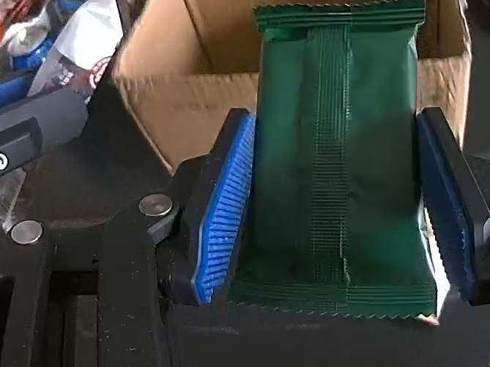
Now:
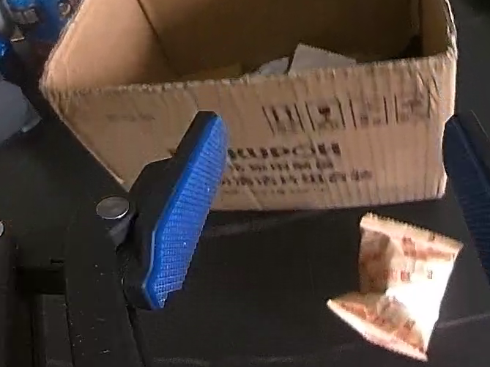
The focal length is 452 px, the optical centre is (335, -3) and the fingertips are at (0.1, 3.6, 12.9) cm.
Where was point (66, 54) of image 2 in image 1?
[133, 50]
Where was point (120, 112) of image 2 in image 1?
[186, 100]
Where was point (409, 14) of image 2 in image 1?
[428, 31]
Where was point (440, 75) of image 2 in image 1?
[457, 73]
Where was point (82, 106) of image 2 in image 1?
[151, 94]
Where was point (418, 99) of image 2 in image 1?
[439, 93]
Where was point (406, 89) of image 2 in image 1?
[429, 85]
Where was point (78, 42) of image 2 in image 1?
[143, 41]
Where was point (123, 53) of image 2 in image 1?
[177, 53]
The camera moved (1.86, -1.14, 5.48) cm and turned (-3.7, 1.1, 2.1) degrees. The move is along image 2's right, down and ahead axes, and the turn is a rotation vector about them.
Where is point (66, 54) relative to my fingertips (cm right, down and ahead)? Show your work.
Match in image 1: (133, 50)
Lens distortion: too large to triangulate
Depth ≈ 24.8 cm
Right of the camera ≈ -17.0 cm
Down from the camera ≈ 3.6 cm
Offset = (right, down, depth) - fingertips = (-17.0, 3.6, 24.8) - (0.1, 3.6, 12.9) = (-17.1, 0.0, 11.9) cm
Between the fingers? no
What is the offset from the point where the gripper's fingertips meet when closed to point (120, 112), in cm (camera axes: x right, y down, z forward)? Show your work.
Match in image 1: (186, 100)
Lens distortion: too large to triangulate
Depth ≈ 22.0 cm
Right of the camera ≈ -11.7 cm
Down from the camera ≈ 6.2 cm
Offset = (right, down, depth) - fingertips = (-11.7, 6.2, 22.0) - (0.1, 3.6, 12.9) = (-11.8, 2.6, 9.1) cm
Between the fingers? no
